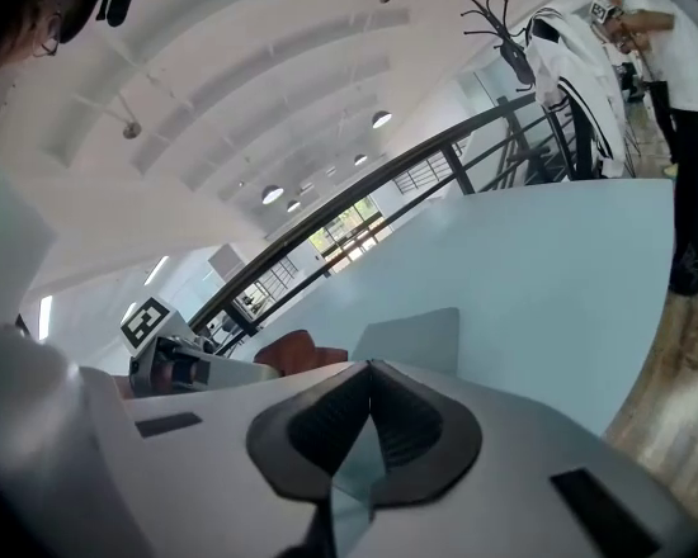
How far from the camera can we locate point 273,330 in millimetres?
683

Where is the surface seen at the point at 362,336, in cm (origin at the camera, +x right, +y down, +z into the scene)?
(2.1, 9.3, 30.5)

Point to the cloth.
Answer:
[302,354]

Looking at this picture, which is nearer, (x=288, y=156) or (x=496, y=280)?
(x=496, y=280)

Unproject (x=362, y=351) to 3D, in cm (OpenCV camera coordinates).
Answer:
(1.8, 10.7, 27.3)

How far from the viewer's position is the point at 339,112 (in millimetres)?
4061

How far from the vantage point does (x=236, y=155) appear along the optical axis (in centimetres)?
355.8

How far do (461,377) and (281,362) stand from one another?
16.9 centimetres

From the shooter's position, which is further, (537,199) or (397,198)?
(397,198)

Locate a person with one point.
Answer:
(692, 98)

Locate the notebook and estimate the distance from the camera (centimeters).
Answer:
[413,339], 23.2 centimeters

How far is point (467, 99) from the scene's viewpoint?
274.5cm

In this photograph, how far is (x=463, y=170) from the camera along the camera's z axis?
850mm

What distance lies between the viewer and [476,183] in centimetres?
229.2

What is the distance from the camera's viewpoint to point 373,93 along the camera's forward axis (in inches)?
152.23

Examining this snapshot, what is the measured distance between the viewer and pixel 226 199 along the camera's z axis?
4643 millimetres

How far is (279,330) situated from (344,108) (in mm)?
5764

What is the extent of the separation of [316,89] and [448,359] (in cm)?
510.2

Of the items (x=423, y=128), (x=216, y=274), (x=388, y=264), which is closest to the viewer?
(x=388, y=264)

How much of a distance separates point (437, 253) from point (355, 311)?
0.218 meters
